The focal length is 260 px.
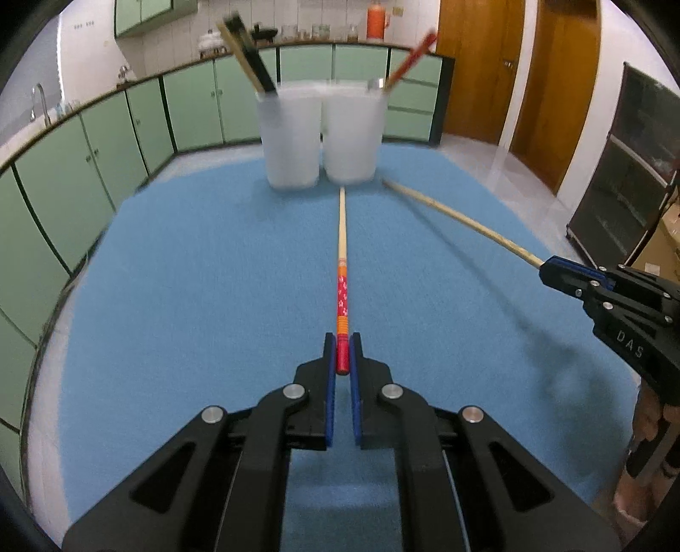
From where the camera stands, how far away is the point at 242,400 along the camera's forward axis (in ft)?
0.462

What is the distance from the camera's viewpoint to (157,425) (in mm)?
119

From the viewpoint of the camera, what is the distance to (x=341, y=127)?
0.846 ft

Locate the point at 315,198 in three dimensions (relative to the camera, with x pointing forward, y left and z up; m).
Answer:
(0.286, 0.029, 0.090)

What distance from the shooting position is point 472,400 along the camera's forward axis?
5.59 inches

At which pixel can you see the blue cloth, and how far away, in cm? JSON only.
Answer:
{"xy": [191, 276], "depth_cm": 20.5}

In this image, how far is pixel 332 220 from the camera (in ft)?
0.847

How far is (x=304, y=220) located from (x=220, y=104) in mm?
1848

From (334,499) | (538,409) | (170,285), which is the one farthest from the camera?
(170,285)

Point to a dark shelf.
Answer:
(625, 170)

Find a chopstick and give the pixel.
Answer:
(342, 263)

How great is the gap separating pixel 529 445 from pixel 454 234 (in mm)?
212

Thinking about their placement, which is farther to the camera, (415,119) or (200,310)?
(415,119)

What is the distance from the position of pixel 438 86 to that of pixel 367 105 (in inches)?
67.90

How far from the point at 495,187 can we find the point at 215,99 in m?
2.012

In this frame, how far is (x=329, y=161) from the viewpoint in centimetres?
30.2

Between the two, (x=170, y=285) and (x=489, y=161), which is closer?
(x=170, y=285)

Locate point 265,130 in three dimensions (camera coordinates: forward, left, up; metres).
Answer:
(0.246, 0.083, 0.163)

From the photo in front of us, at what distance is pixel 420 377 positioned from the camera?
155mm

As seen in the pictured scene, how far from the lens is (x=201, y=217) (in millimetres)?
262
